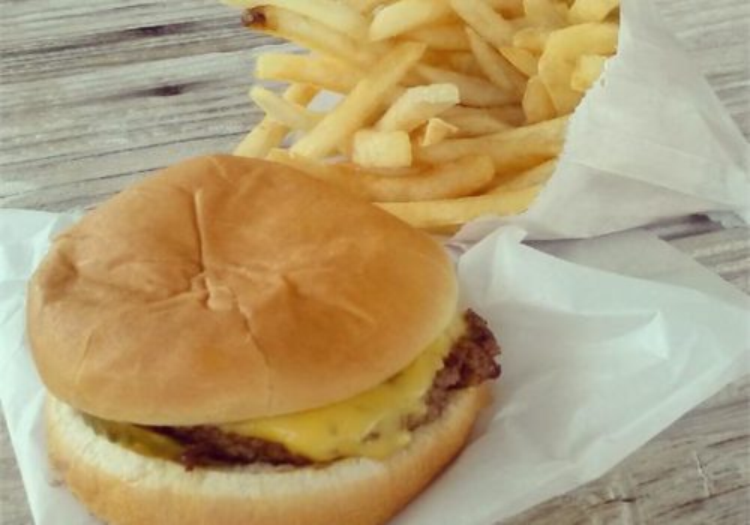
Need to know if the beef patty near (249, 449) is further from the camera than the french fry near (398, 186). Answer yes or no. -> no
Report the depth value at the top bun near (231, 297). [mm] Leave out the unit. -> 466
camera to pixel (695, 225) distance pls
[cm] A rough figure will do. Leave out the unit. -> 59
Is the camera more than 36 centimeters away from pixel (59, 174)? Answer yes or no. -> yes
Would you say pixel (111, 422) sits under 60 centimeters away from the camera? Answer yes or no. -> yes
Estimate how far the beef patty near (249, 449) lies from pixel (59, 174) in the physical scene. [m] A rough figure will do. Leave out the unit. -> 0.20
